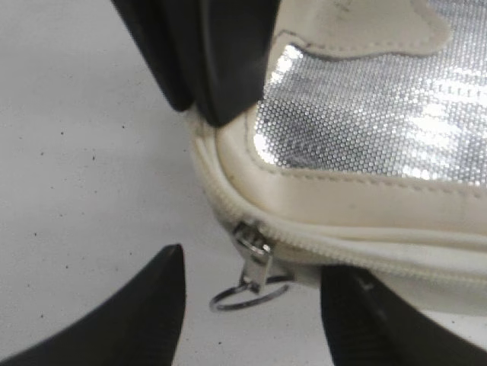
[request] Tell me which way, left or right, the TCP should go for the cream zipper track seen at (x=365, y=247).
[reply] To reach the cream zipper track seen at (x=365, y=247), the hand has to go right.
